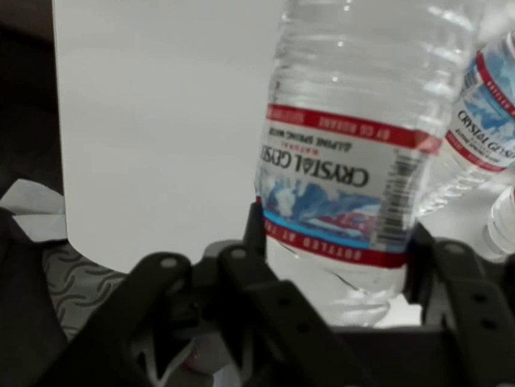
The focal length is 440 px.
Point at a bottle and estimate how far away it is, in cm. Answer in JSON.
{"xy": [382, 16], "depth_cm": 11.7}
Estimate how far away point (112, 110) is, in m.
0.36
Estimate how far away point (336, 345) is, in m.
0.08
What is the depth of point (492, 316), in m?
0.09
